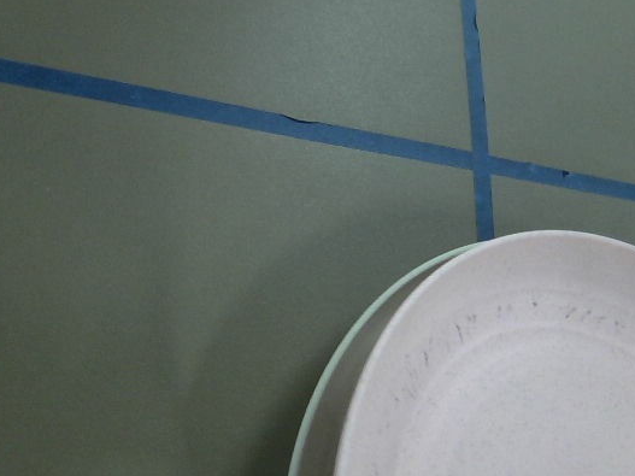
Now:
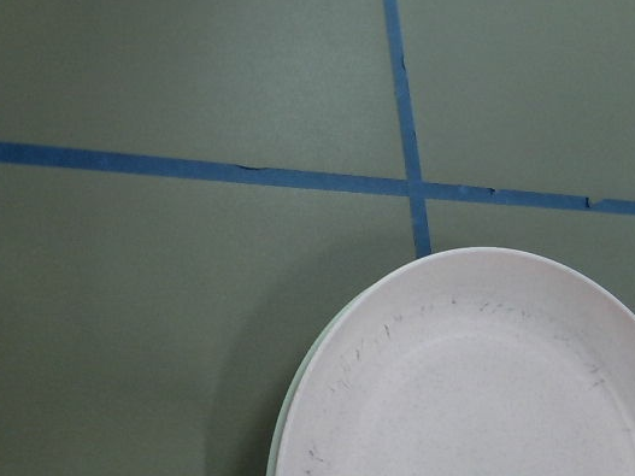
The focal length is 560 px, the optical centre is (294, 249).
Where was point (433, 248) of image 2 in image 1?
[496, 230]
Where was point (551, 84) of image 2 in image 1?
out of view
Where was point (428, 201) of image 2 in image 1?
[494, 178]
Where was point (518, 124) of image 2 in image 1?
[598, 103]
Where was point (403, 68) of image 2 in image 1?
[475, 28]
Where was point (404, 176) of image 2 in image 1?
[469, 147]
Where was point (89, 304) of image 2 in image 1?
[107, 254]
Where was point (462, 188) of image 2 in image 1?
[532, 167]
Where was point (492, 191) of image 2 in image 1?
[565, 173]
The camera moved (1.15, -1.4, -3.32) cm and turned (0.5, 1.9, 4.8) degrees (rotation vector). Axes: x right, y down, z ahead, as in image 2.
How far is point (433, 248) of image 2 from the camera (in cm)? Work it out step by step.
Same point in image 1: (496, 230)
Lens distortion: small
Without the rotation = (496, 230) rotated by (-0.5, -1.9, -4.8) degrees = (473, 219)
Disparity in x = 473 − 433 = 40 px
Pixels from centre = 473 − 294 = 179 px
Depth = (focal length × move right − pixels from centre × move ahead) / disparity = (560 × 1.15 − 179 × (-3.32)) / 40 = (644 − (-594.28)) / 40 = 1238.28 / 40 = 31.0 cm
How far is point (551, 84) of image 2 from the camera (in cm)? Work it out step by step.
Same point in image 1: out of view, so can't triangulate
Depth ≈ 37.1 cm
